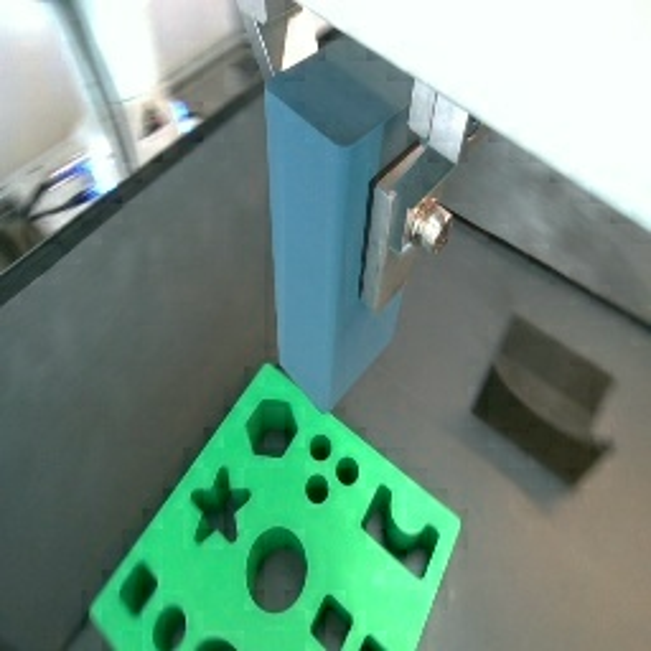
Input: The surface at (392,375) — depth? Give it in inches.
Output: Roughly 19.3 in.
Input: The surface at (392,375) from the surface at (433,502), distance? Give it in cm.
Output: Around 14.7 cm, point to point.
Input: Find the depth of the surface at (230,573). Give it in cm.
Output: Approximately 33.8 cm.
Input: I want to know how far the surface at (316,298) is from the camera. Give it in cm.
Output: Maybe 14.3 cm.
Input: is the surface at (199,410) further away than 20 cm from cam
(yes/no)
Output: yes
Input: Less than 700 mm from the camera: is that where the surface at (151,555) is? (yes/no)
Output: yes
